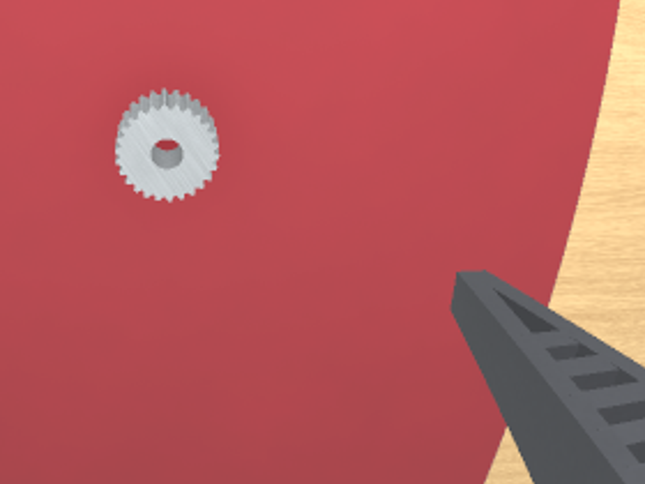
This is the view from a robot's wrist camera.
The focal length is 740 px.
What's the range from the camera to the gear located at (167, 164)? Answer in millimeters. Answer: 271
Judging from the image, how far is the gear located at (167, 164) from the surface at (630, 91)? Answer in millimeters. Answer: 1158
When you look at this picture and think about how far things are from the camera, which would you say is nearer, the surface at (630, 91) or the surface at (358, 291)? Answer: surface at (358, 291)
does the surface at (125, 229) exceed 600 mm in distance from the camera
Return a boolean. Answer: False
